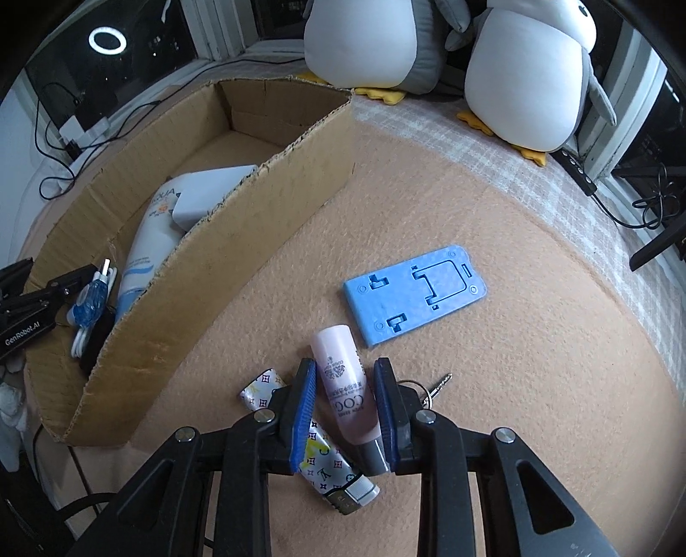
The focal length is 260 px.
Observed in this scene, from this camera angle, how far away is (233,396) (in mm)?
125

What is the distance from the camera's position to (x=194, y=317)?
11.6cm

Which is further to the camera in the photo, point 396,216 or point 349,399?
point 396,216

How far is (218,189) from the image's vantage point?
11.9cm

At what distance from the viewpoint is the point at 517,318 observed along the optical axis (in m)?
0.133

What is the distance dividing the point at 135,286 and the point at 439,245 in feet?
0.587

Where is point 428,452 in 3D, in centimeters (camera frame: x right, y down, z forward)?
(2.4, 4.3, 6.3)

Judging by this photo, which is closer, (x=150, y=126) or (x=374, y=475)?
(x=374, y=475)

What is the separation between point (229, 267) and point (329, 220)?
0.237ft

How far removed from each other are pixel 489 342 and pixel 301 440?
0.110m

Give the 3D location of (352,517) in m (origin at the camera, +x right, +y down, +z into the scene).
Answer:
(0.004, 0.110, 0.099)

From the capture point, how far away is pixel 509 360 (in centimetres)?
12.4

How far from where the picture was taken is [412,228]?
0.516 feet

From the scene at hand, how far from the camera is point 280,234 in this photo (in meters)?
0.141

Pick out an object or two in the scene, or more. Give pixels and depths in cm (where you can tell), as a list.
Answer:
- patterned lighter (330, 467): 10.1 cm
- blue plastic stand (414, 296): 13.4 cm
- key ring (433, 388)
- pink tube (343, 377): 10.5 cm

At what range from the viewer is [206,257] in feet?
0.321

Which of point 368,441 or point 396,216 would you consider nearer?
point 368,441

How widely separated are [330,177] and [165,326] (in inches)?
4.68
